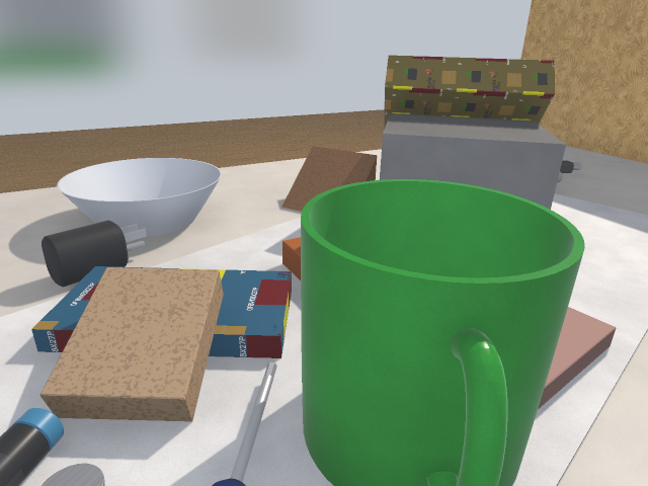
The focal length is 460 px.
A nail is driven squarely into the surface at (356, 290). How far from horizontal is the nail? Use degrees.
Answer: 0 degrees
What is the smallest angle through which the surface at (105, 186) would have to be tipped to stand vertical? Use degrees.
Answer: 34 degrees
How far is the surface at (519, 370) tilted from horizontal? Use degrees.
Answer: 90 degrees
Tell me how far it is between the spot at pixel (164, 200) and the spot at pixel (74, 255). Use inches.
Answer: 3.2 inches
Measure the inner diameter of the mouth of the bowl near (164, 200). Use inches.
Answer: 5.3 inches
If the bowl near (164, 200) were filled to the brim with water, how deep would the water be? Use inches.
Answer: 1.5 inches
